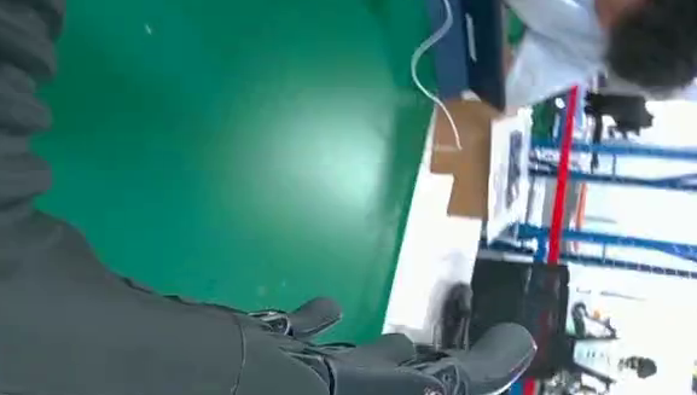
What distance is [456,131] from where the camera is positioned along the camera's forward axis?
2.961ft

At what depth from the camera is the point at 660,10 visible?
793 millimetres

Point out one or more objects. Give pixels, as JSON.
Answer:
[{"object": "counter", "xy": [244, 137]}]

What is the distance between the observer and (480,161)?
0.89 meters

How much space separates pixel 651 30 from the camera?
0.80 m

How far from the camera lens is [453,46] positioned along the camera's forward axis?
0.86 m

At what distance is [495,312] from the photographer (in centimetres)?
170.3

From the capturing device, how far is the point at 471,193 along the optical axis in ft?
2.96

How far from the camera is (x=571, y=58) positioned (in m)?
1.09
